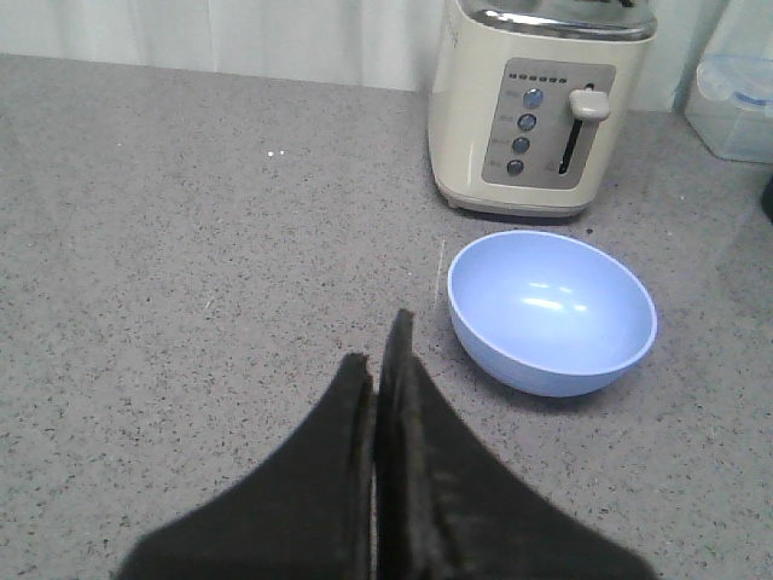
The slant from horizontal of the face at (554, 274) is 61°.
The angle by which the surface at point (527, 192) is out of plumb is 1°.
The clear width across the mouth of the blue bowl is 12.4 cm.
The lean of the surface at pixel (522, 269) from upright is 30°.
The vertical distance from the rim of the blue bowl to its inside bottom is 4.8 cm.
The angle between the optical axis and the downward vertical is 46°.
